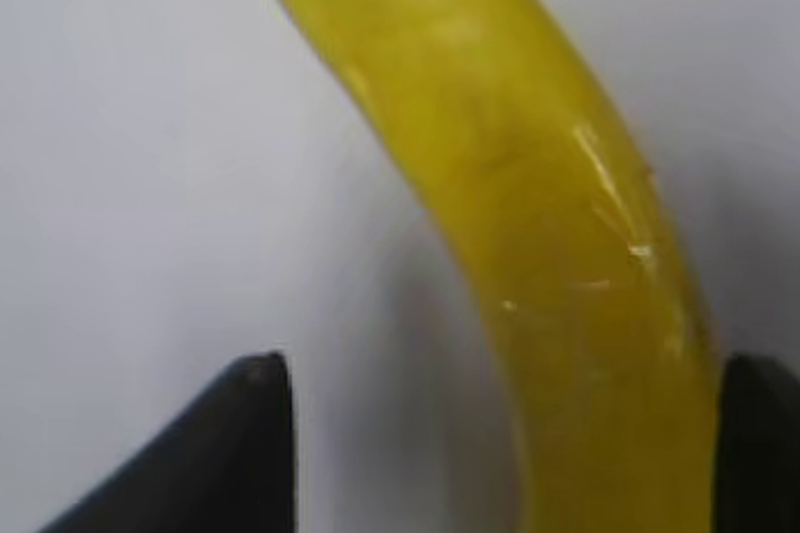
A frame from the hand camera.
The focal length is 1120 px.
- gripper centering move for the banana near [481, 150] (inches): left 0.1; up 0.9
